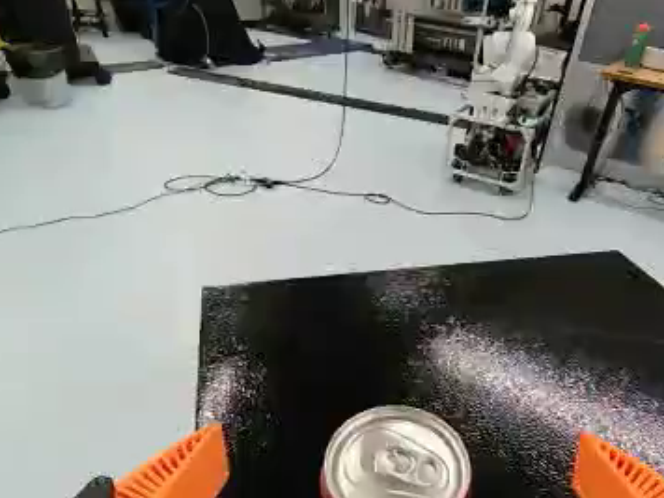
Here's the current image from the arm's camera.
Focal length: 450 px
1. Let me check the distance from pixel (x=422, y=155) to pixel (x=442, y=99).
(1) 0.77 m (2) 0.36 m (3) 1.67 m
(3) 1.67 m
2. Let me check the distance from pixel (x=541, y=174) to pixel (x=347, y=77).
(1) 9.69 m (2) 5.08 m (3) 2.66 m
(3) 2.66 m
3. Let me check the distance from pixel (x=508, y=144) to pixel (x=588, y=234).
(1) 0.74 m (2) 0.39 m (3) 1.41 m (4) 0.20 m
(1) 0.74 m
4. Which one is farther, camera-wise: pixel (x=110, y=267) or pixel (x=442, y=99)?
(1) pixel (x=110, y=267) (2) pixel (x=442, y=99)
(2) pixel (x=442, y=99)
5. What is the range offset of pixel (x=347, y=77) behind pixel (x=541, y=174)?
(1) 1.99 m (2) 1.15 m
(1) 1.99 m
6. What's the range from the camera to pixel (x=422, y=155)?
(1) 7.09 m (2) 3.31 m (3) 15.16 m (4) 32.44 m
(2) 3.31 m
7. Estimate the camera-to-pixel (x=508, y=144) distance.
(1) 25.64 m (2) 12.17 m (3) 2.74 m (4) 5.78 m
(3) 2.74 m
